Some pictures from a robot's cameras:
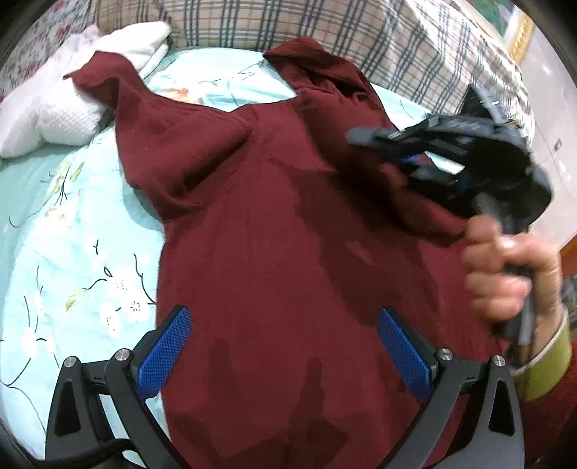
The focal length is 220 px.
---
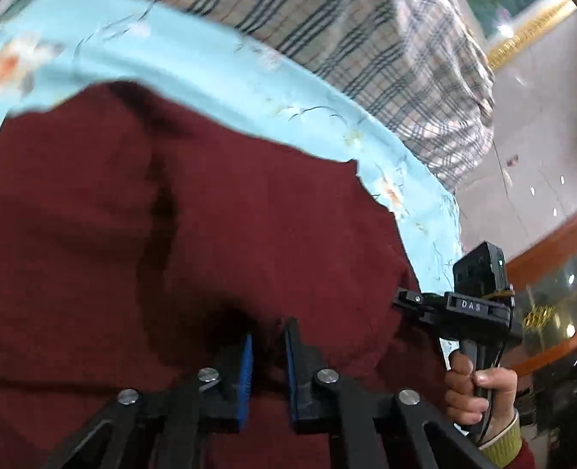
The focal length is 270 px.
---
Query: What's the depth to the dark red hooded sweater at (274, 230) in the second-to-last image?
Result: 19.0 cm
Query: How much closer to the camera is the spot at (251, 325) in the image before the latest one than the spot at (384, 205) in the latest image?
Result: 23.0 cm
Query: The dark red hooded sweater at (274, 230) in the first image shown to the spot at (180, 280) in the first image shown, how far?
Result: 8.8 cm
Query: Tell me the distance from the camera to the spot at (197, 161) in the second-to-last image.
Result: 18.2 cm
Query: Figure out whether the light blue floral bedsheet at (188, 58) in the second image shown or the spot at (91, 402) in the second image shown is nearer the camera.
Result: The spot at (91, 402) in the second image shown
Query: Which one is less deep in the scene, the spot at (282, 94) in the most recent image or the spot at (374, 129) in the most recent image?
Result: The spot at (282, 94) in the most recent image
